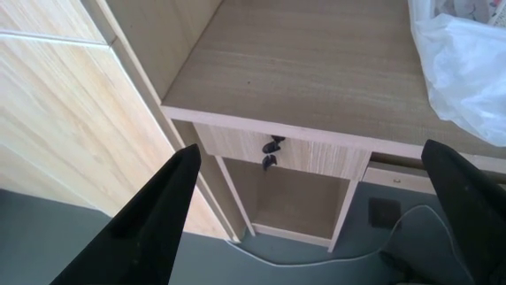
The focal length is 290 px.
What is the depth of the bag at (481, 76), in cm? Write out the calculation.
Real size ~ 12.6 cm
Edge pixels: (473, 134), (489, 25)
Size in pixels = sqrt((489 - 473)**2 + (134 - 25)**2) = 110 px
Depth = focal length * real size / size in pixels = 290 * 12.6 / 110 = 33.2 cm
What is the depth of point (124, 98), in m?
0.41
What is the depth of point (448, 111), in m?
0.38
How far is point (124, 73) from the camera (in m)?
0.37
